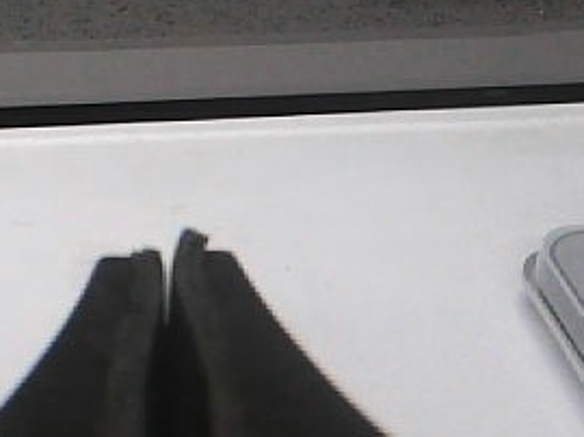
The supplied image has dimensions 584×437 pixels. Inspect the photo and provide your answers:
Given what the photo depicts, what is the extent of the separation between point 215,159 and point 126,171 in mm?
50

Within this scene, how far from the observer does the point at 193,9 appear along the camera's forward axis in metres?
0.57

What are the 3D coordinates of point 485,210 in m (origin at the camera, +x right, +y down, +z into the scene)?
(0.098, -0.005, 0.566)

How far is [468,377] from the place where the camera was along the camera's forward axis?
47.1 centimetres

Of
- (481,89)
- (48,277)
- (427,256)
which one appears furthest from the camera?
(481,89)

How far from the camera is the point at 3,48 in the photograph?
0.57 m

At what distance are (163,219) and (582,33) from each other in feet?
0.91

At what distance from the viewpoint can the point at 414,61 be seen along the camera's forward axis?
0.63m

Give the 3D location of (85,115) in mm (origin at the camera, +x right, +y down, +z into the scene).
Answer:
(-119, -58, 604)

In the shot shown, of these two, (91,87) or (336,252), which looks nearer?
(336,252)

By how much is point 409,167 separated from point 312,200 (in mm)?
64

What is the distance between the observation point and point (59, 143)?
23.06 inches

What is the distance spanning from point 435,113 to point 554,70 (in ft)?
0.25

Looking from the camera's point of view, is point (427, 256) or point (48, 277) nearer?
point (48, 277)

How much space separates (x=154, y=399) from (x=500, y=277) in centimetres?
43.5

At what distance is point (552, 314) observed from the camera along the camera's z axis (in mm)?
477

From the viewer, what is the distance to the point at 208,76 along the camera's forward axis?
603 millimetres

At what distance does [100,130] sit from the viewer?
0.60m

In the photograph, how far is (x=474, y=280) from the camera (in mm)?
522

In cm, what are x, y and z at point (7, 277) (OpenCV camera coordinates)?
(-13.4, 2.9, 49.6)

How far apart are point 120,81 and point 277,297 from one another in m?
0.17

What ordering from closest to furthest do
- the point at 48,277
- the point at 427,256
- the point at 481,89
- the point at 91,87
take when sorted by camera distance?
the point at 48,277, the point at 427,256, the point at 91,87, the point at 481,89
